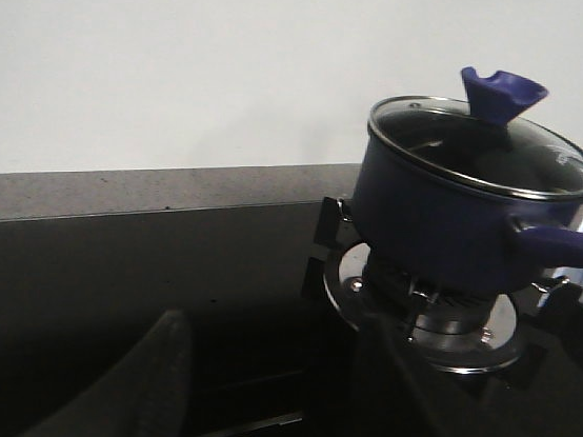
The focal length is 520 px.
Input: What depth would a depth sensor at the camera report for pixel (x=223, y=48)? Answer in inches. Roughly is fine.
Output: 21 inches
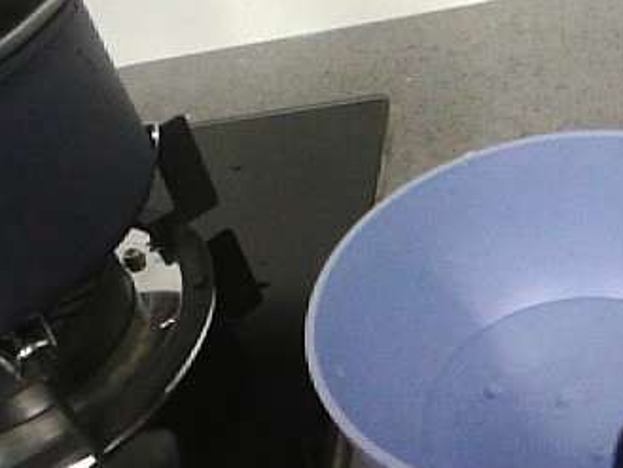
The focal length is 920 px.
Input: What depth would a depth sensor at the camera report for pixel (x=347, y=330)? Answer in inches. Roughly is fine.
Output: 11 inches
